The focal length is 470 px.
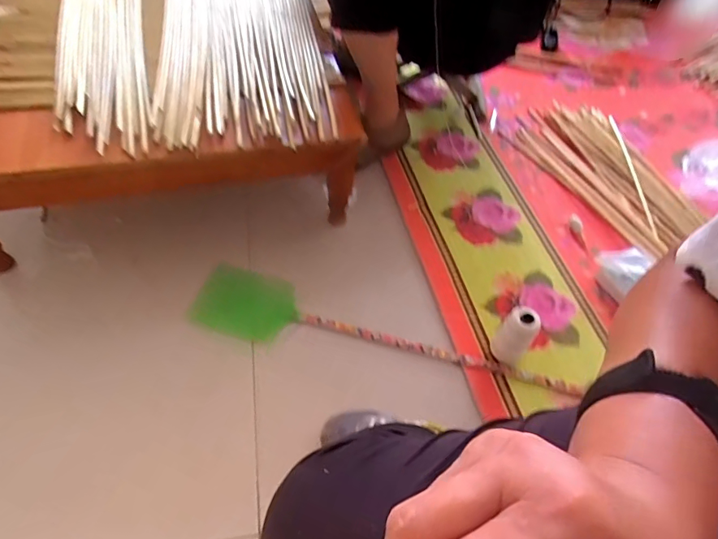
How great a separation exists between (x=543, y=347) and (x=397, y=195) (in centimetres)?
45.5

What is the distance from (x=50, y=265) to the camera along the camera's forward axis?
0.868 m

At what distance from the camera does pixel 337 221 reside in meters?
0.972

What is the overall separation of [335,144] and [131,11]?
0.529 metres

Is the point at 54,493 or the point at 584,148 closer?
the point at 54,493

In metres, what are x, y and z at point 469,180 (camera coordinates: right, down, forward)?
(0.255, -0.206, 1.089)

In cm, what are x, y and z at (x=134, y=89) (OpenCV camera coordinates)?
(-37.5, -30.1, 78.6)

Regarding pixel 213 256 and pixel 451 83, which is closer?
pixel 213 256

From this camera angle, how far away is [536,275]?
37.20 inches

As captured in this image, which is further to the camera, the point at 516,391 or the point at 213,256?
the point at 213,256

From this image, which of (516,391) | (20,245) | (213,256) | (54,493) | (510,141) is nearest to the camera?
(54,493)

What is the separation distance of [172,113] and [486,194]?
682 millimetres

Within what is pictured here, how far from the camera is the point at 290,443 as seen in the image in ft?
2.294

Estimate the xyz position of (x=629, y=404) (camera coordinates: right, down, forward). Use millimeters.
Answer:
(132, 66, 229)

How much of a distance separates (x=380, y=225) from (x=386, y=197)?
79 millimetres

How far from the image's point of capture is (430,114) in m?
1.184

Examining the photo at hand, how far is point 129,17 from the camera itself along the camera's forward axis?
0.916 meters

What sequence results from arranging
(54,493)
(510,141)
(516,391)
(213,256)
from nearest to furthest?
(54,493)
(516,391)
(213,256)
(510,141)

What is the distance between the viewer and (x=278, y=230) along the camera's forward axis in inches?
44.64

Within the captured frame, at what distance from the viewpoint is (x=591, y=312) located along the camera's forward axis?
897 mm

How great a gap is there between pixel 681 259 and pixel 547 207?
2.637ft

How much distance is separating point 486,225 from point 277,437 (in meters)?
0.612

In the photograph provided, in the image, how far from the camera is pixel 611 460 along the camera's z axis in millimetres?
198
